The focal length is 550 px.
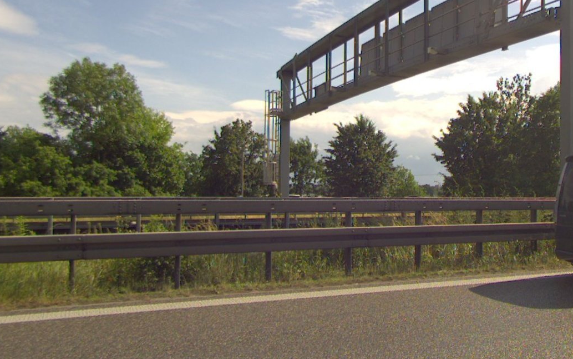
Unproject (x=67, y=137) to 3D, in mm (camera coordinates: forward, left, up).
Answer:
(31742, 11858, 2220)

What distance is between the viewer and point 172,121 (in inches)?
1726

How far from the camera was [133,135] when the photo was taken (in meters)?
33.7

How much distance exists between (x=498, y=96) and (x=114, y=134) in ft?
90.6

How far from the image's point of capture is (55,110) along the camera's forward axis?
31.8 meters

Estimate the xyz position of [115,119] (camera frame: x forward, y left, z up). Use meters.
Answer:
(32.22, 9.55, 3.28)

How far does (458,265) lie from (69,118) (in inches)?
1084

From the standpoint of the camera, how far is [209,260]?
8336 millimetres

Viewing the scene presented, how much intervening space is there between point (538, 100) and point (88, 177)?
3167cm

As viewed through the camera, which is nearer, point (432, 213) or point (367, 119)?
point (432, 213)

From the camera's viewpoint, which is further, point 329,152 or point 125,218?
point 329,152

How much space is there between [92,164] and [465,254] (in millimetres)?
26081

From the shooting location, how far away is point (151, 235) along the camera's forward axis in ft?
24.2

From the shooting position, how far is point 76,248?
7092 mm

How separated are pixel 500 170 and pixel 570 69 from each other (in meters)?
29.3

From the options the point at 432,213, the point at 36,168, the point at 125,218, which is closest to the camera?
the point at 125,218

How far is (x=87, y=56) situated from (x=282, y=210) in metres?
27.0

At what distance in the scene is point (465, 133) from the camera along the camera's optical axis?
38701mm

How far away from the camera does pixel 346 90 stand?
904 inches

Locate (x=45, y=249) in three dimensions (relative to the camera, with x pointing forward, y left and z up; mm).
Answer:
(7013, 2874, -809)

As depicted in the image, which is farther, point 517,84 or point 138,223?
point 517,84

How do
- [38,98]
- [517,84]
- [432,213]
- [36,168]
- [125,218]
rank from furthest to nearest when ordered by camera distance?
[517,84] → [38,98] → [36,168] → [432,213] → [125,218]

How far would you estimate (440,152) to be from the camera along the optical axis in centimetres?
4102
